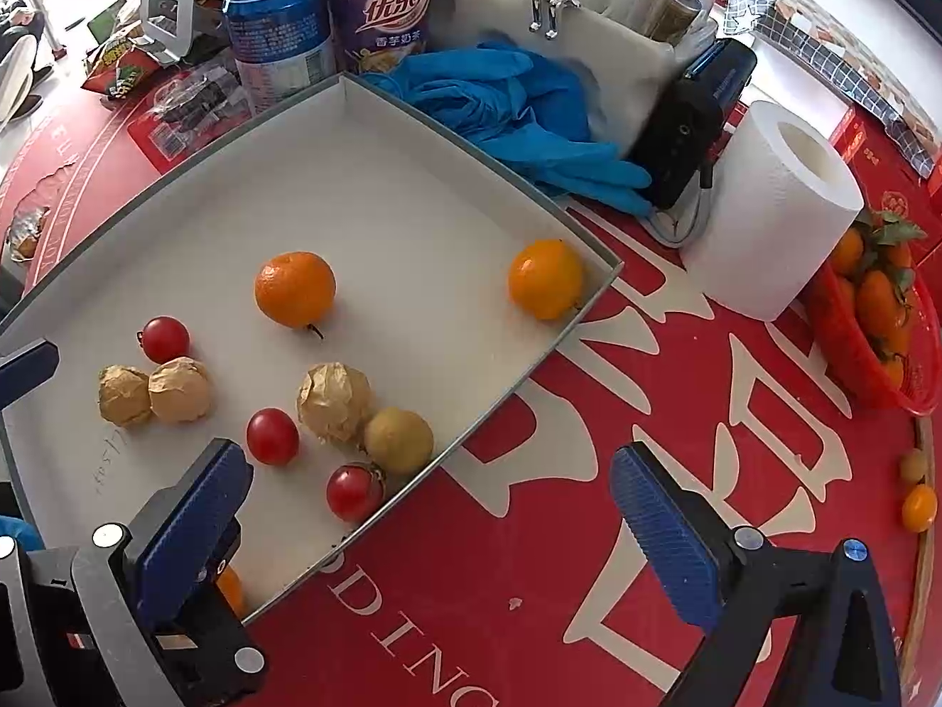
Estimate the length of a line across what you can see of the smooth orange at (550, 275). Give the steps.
True span ≈ 3.4 cm
Opposite edges: (520, 306), (574, 252)
Span in the image = √((574 − 520)² + (306 − 252)²) = 76 px
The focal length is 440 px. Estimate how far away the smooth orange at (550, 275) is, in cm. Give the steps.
Depth = focal length × true span / span in the image = 440 × 3.4 / 76 = 19.7 cm
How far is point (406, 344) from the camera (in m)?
0.199
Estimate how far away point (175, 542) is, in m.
0.070
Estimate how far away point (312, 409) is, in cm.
16.0
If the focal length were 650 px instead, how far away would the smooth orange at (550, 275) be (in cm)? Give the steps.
Depth = focal length × true span / span in the image = 650 × 3.4 / 76 = 29.1 cm
